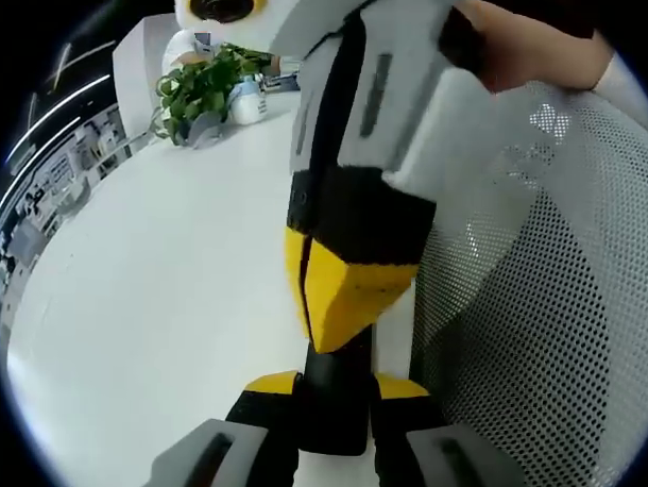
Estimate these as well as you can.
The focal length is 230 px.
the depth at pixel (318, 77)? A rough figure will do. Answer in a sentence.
The distance from the camera to pixel (318, 77) comes out to 3 inches.
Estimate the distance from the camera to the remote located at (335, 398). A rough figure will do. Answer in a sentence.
Measured from the camera, the remote located at (335, 398) is 4 inches away.
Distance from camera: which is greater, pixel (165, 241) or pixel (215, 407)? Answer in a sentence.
Looking at pixel (165, 241) and pixel (215, 407), the one further back is pixel (165, 241).
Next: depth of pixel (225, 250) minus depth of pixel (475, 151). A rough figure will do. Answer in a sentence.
The depth of pixel (225, 250) exceeds that of pixel (475, 151) by 7 inches.
